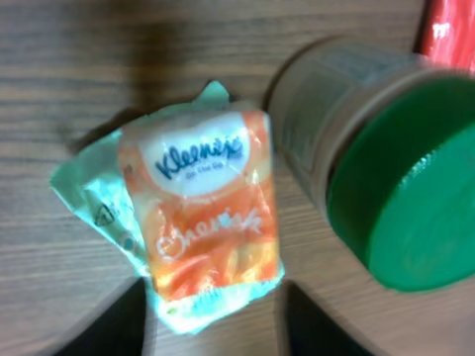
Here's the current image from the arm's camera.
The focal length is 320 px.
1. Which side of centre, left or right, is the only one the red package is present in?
Right.
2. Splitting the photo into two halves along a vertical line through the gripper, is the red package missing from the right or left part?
Left.
